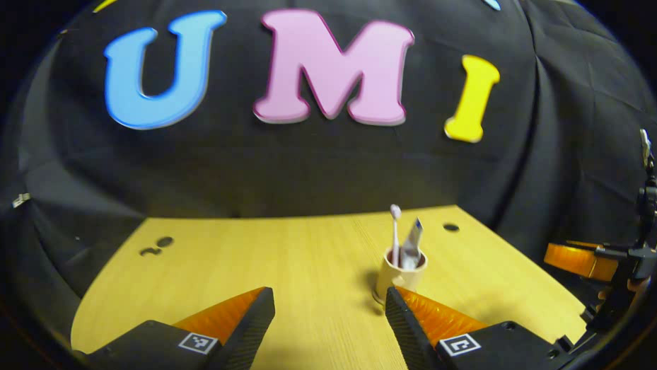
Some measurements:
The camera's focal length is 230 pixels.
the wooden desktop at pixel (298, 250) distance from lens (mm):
493
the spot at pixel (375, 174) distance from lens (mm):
601
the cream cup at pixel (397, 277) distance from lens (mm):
306
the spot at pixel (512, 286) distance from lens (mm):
319
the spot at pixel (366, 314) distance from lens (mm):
321
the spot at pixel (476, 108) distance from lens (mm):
539
